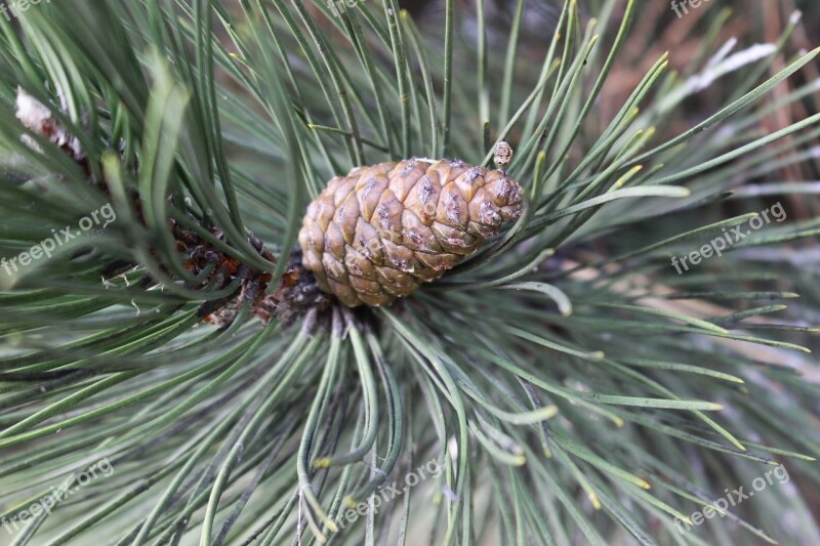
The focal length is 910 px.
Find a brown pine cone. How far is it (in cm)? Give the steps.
Pixel: (402, 226)
Edge pixels: (303, 259), (517, 185)
Size in the image = sqrt((517 - 303)**2 + (259 - 185)**2) = 226 px
Real size ~ 6.2 cm
Distance from the camera = focal length * real size / size in the image = 910 * 6.2 / 226 = 25.0 cm
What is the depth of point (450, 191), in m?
0.240
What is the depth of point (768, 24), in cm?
37.0
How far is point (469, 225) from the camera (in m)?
0.239
